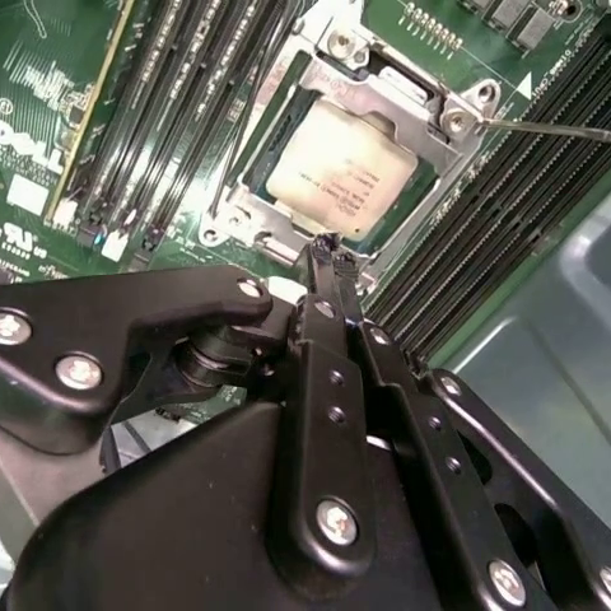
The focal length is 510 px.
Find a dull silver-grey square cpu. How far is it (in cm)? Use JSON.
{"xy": [341, 172], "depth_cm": 17.4}
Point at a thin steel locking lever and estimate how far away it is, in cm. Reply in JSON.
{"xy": [581, 131], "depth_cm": 12.8}
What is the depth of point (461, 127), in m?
0.169
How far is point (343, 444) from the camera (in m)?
0.077
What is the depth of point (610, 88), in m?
0.164
